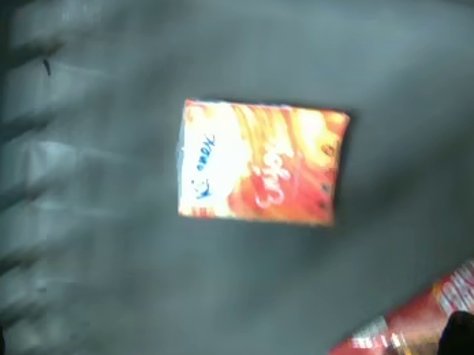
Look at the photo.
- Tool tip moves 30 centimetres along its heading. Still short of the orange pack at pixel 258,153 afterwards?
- no
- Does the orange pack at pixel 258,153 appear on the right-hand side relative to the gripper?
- yes
